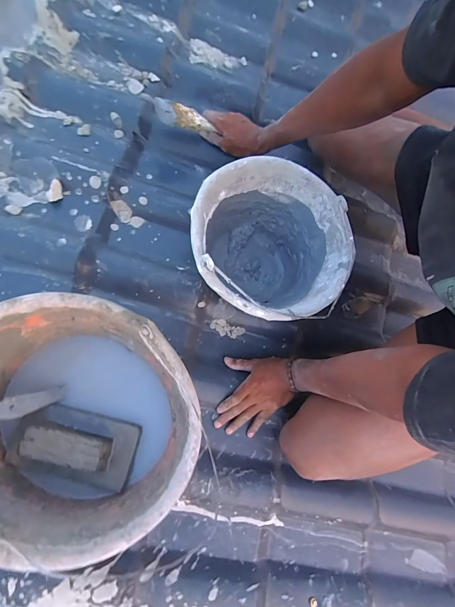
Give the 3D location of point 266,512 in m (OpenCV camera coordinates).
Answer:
(0.070, 0.374, 0.569)

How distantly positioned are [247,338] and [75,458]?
369 mm

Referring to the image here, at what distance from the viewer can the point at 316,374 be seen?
51.0cm

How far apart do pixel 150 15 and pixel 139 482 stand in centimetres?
91.9

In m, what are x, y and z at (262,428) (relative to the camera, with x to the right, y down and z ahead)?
(0.069, 0.243, 0.616)

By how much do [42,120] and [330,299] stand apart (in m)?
0.64

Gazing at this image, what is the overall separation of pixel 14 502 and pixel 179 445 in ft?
0.62

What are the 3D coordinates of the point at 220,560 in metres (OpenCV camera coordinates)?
(-0.011, 0.431, 0.533)

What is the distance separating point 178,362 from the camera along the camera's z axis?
0.38 metres

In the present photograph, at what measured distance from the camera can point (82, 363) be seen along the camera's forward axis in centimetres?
45.0

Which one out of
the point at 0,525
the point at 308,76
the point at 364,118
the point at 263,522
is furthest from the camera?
the point at 308,76

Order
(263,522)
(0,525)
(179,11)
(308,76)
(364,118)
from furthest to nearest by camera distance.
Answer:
1. (308,76)
2. (179,11)
3. (263,522)
4. (364,118)
5. (0,525)

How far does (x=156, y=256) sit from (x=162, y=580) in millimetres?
536

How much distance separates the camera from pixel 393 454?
0.49 m

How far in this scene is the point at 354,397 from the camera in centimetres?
42.8

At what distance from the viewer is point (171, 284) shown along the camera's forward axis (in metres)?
0.59

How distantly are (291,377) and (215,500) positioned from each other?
248 mm

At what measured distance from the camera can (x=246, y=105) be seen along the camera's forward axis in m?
0.74

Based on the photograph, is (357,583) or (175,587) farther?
(357,583)

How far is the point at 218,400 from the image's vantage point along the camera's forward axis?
59.8 cm

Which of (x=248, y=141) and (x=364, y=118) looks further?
(x=248, y=141)

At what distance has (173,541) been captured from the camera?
1.716 feet

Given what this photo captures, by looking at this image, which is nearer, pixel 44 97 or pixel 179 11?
pixel 44 97
